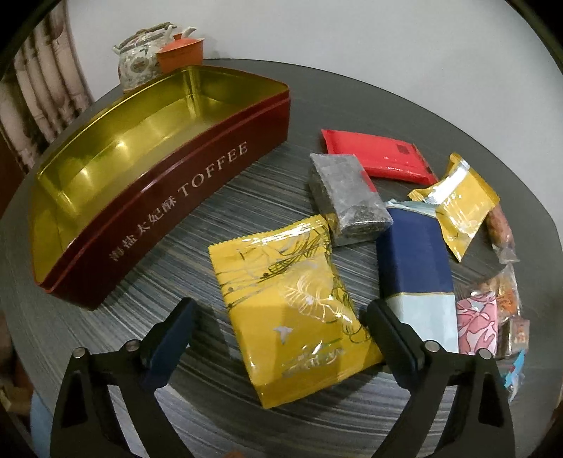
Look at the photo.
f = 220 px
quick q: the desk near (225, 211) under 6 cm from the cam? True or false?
False.
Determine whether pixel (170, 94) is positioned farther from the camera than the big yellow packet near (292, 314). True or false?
True.
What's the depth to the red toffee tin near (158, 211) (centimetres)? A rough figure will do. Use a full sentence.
The estimated depth of the red toffee tin near (158, 211) from the camera is 11 cm.
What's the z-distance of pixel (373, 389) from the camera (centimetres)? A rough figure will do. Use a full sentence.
From where the picture was taken, pixel (373, 389) is about 9 cm away.
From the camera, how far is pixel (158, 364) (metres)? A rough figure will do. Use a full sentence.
Pixel (158, 364) has a depth from the camera of 0.06 m.
